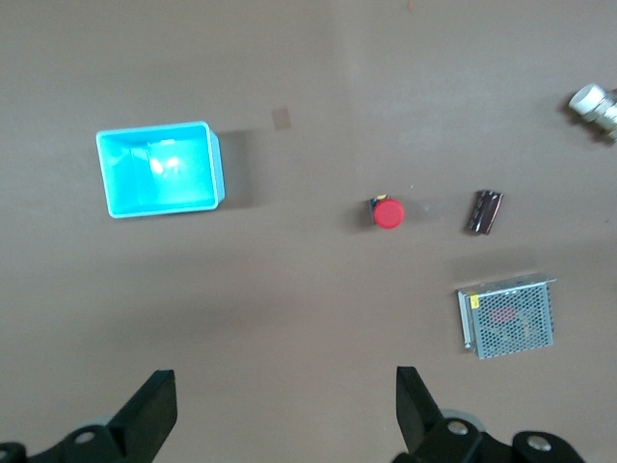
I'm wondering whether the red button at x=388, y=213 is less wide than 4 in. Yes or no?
Yes
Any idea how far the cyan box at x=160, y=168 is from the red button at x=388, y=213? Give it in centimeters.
I'd say 33.1 cm.
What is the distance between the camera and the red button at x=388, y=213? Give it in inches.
It's roughly 18.6 in from the lens.
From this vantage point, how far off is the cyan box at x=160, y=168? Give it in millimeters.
The cyan box at x=160, y=168 sits about 541 mm away.
